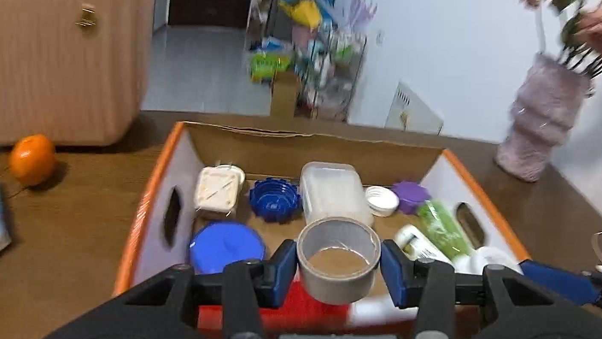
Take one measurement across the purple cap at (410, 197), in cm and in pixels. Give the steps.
True size ≈ 4.3 cm
Edge pixels: (395, 183), (419, 206)
Apparent size = √((419 − 395)² + (206 − 183)²) = 33 px
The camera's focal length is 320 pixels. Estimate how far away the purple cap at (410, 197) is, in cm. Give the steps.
Distance from the camera = focal length × true size ÷ apparent size = 320 × 4.3 ÷ 33 = 41.7 cm
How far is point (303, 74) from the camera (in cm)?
228.8
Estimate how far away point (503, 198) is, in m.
0.485
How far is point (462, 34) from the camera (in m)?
1.080
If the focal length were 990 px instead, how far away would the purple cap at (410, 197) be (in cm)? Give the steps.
Distance from the camera = focal length × true size ÷ apparent size = 990 × 4.3 ÷ 33 = 129.0 cm
